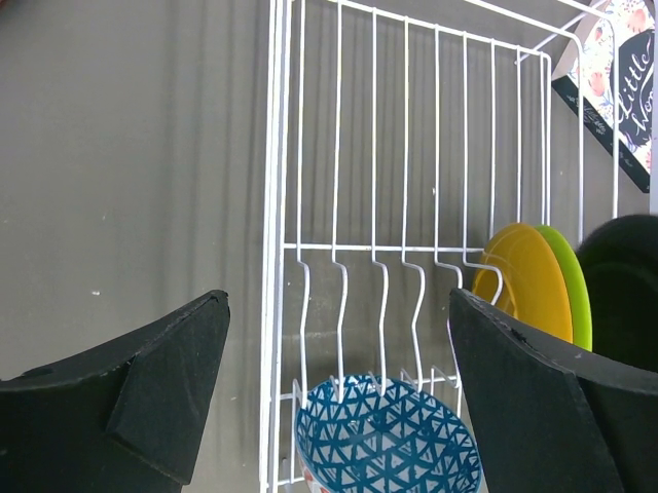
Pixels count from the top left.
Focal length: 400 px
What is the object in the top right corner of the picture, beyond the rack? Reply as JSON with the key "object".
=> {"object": "box or book with a floral design"}
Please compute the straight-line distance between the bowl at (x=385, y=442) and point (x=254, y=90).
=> About 27.8 centimeters.
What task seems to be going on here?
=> Loading or unloading a dish rack.
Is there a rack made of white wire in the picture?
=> Yes, there is.
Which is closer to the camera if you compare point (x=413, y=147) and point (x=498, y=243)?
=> Point (x=498, y=243).
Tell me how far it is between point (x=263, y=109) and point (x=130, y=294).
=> About 16.1 centimeters.
